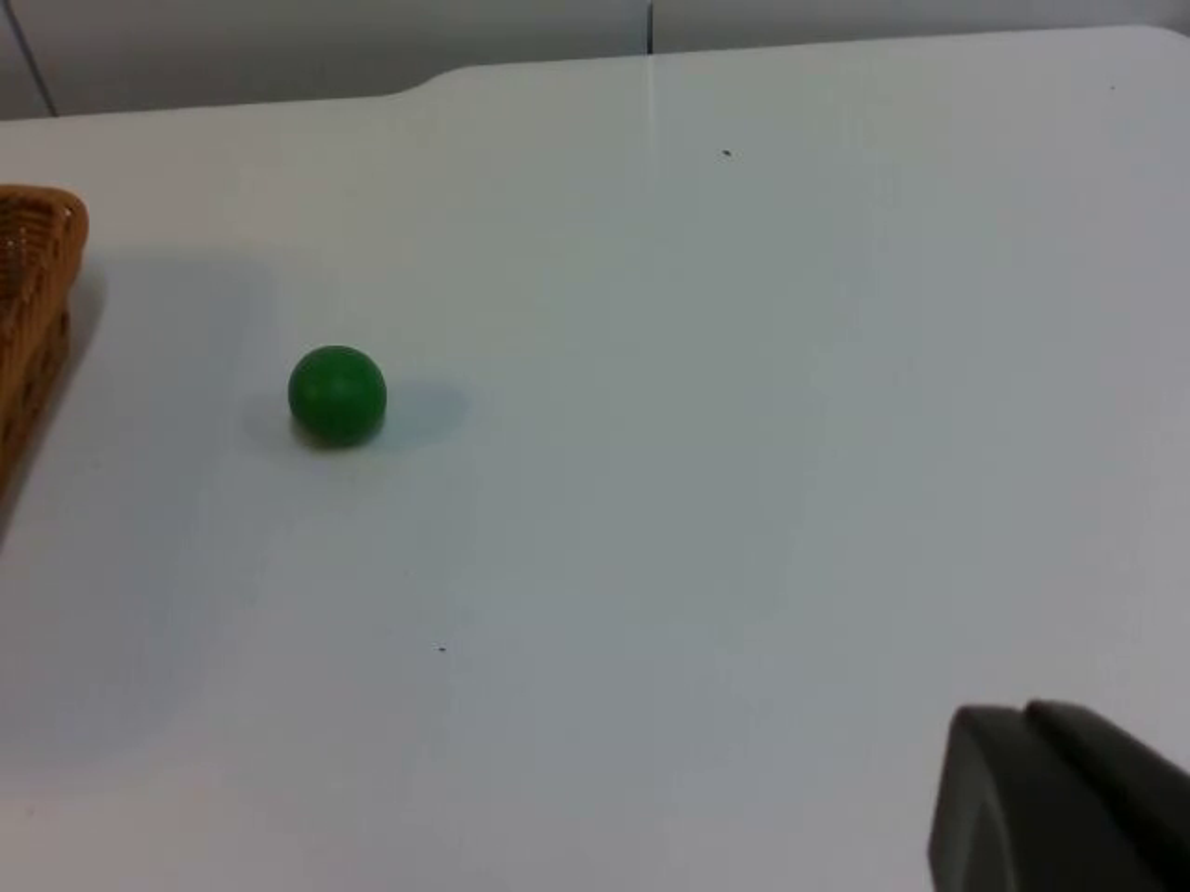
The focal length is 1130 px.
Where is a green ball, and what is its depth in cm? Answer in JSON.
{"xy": [337, 385], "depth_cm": 49.4}
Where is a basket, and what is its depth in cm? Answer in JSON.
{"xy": [43, 222], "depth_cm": 53.8}
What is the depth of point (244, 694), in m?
0.436
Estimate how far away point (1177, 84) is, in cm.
71.1
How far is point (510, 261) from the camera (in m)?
0.610
